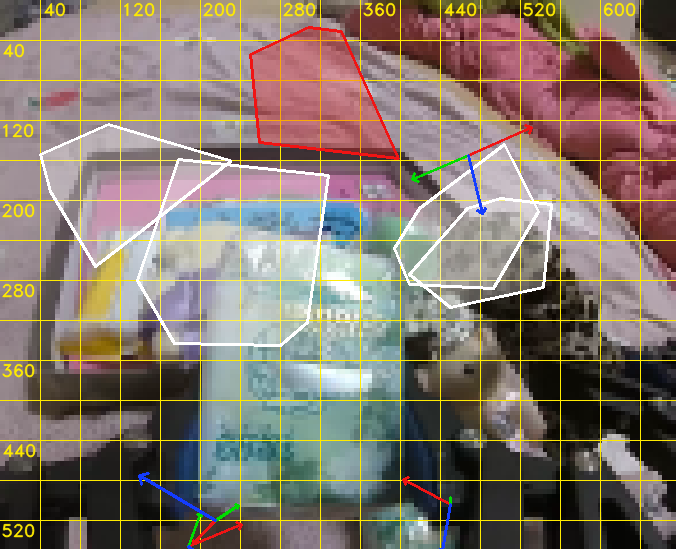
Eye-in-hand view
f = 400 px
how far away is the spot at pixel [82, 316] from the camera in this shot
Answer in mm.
About 177 mm
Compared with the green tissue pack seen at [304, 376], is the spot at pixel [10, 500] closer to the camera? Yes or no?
Yes
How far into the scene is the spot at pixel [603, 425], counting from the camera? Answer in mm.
About 108 mm
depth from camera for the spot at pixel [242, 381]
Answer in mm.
About 91 mm
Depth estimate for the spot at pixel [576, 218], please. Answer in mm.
About 460 mm
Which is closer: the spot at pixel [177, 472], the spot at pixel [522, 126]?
The spot at pixel [177, 472]
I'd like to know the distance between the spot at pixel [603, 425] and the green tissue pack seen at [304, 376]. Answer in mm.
About 103 mm
